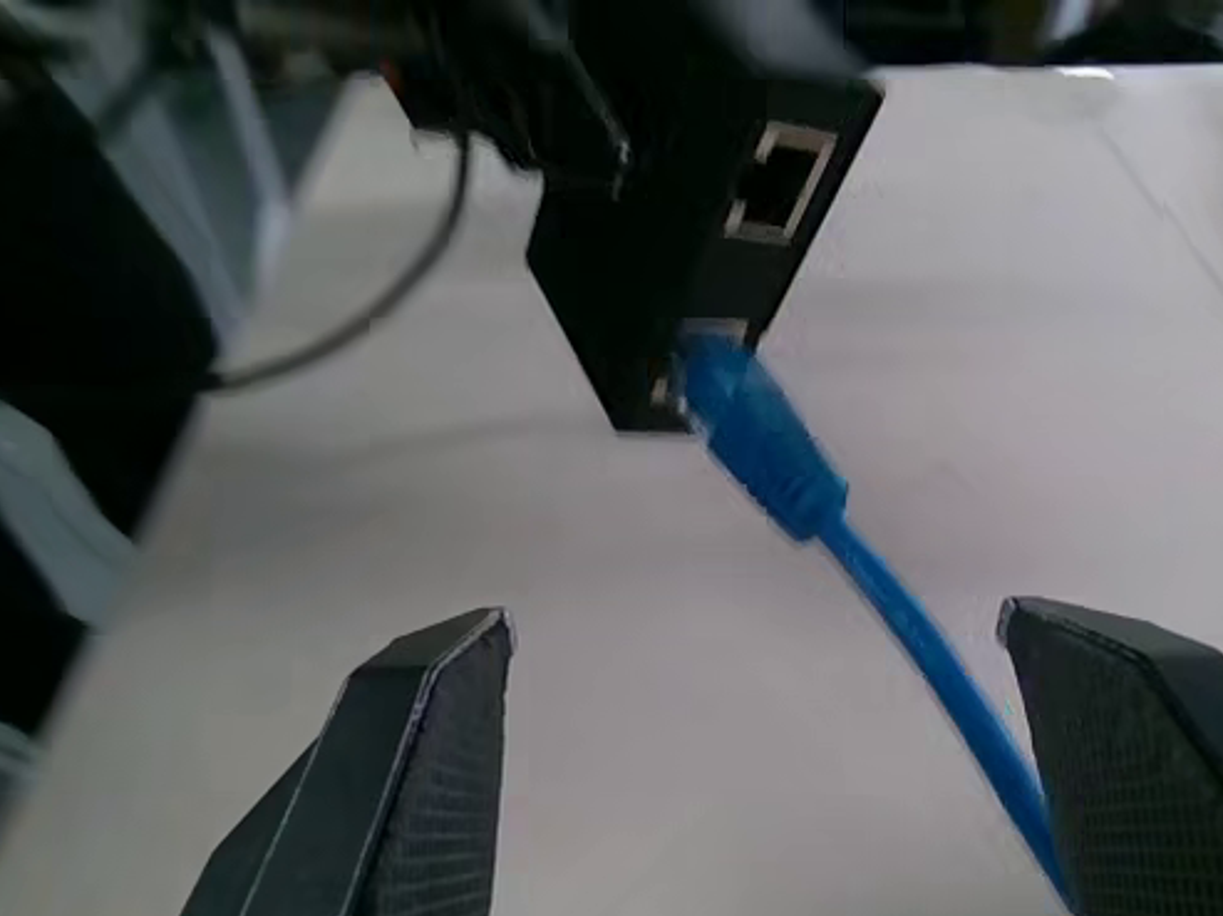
* **true length of the port at (777, 184):** 1.4 cm
